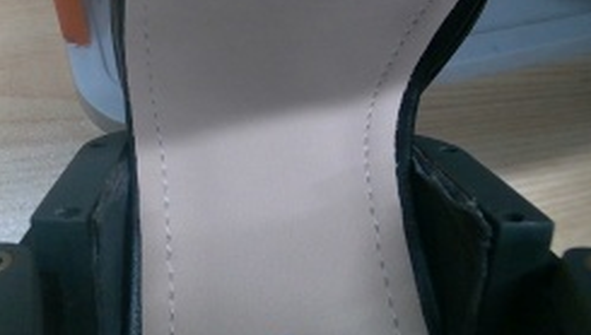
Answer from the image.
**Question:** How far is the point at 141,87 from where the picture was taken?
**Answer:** Approximately 9.5 centimeters.

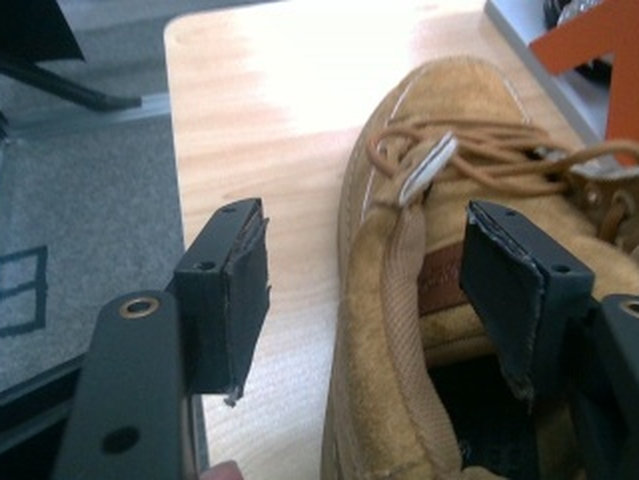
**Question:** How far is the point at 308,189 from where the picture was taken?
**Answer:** Approximately 28.3 centimeters.

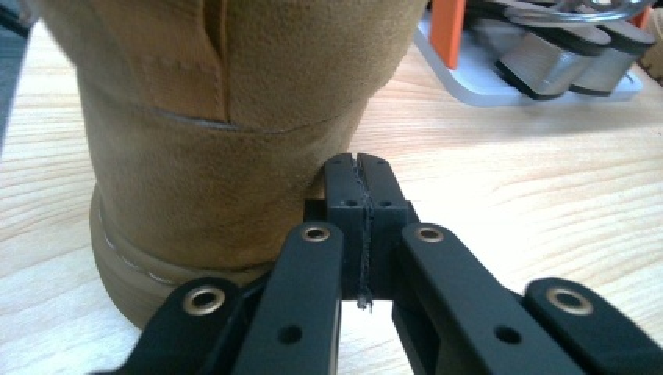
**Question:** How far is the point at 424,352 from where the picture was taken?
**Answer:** Approximately 7.1 centimeters.

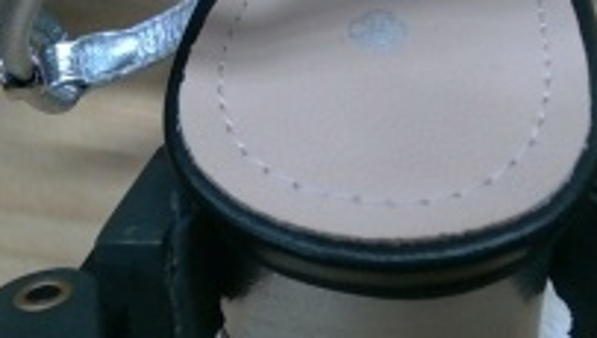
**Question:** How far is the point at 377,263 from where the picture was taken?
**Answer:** Approximately 6.4 centimeters.

